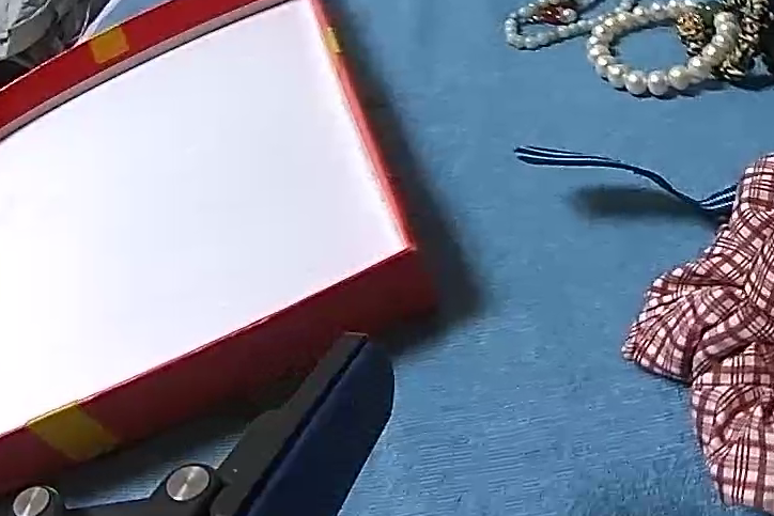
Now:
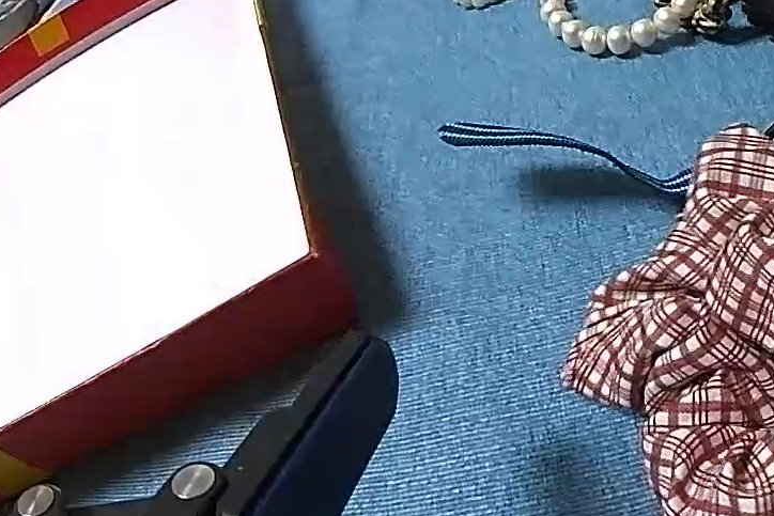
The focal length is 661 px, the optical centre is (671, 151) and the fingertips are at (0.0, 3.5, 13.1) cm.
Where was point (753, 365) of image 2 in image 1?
out of view
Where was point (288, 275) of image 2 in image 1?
[386, 266]
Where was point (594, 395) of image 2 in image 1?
[650, 365]
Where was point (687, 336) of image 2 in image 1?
[730, 315]
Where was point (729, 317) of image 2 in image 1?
[763, 304]
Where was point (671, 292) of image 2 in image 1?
[716, 284]
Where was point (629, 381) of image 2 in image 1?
[681, 352]
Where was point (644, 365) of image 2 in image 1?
[694, 339]
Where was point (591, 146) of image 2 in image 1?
[640, 169]
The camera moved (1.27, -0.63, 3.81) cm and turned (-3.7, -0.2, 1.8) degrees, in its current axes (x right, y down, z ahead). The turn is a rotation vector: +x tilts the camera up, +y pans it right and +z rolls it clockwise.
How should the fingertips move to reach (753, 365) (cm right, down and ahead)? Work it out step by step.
Same point in image 1: out of view, so can't triangulate
Estimated depth ≈ 12.1 cm
Right of the camera ≈ 1.6 cm
Down from the camera ≈ 4.1 cm
Offset = (right, down, depth) - fingertips = (1.6, 4.1, 12.1) - (0.0, 3.5, 13.1) = (1.6, 0.6, -1.0) cm
If I closed now, would that point be between the fingertips? yes
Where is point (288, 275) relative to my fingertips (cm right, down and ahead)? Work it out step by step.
Same point in image 1: (386, 266)
Lens distortion: too large to triangulate
Estimated depth ≈ 13.6 cm
Right of the camera ≈ -9.1 cm
Down from the camera ≈ 3.0 cm
Offset = (right, down, depth) - fingertips = (-9.1, 3.0, 13.6) - (0.0, 3.5, 13.1) = (-9.1, -0.5, 0.5) cm
If I closed now, would that point be between the fingertips? no
